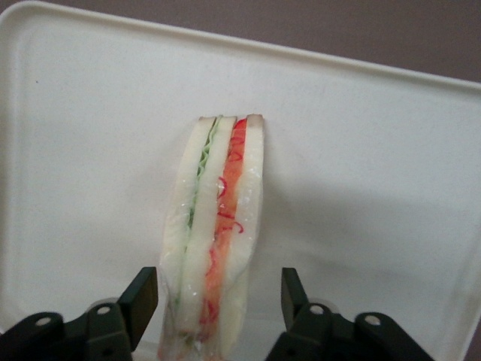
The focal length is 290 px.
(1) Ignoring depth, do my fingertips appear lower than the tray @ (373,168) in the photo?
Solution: Yes.
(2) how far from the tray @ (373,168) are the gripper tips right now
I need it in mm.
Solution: 132 mm.
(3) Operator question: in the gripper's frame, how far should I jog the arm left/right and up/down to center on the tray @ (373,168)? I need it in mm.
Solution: Right by 106 mm; up by 55 mm.
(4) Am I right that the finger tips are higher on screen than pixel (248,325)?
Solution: Yes.
